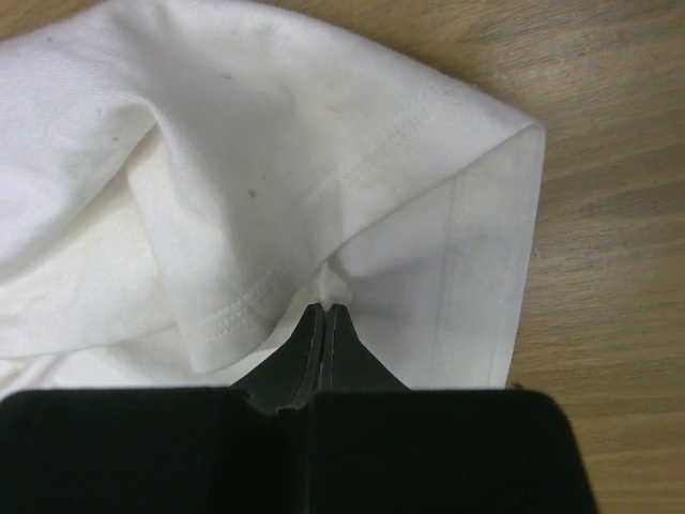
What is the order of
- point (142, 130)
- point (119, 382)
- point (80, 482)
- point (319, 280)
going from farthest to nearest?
1. point (119, 382)
2. point (319, 280)
3. point (142, 130)
4. point (80, 482)

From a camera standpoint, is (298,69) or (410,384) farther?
(410,384)

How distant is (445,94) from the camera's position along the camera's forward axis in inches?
4.57

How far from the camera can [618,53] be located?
114mm

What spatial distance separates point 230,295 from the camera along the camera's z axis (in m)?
0.13

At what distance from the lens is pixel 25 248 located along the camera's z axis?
0.435 feet

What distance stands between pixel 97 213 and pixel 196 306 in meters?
0.05

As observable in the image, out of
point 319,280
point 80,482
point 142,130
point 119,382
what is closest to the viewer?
point 80,482

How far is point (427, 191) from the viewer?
0.13 m

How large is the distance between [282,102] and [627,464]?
178 millimetres

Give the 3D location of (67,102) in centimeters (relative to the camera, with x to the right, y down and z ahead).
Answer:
(-6.9, -3.9, 10.3)

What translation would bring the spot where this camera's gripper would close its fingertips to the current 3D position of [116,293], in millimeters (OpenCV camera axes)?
(-77, -7, 3)

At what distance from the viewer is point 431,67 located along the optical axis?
12.6cm

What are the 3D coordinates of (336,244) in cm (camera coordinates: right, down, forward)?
(-0.3, -0.5, 14.2)

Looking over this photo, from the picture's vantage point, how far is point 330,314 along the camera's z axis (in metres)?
0.14

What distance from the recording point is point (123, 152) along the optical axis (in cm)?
11.4

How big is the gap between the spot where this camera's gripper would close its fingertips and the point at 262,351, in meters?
0.03

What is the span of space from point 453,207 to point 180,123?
0.08 meters

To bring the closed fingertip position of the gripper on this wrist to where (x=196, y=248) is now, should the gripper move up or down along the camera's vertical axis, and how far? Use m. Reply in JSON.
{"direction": "up", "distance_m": 0.023}

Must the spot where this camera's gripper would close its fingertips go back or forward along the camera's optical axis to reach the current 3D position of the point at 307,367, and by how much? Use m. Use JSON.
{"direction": "back", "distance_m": 0.059}

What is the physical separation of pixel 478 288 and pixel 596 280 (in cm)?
3.7

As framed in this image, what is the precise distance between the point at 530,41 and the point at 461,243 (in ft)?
0.20

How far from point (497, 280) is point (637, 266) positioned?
0.140 feet

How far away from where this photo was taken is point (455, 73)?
0.410 ft

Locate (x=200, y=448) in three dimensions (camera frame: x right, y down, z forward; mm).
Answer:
(-11, 14, 32)

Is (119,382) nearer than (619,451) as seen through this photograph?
No

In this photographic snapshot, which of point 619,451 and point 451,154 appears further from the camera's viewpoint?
point 619,451
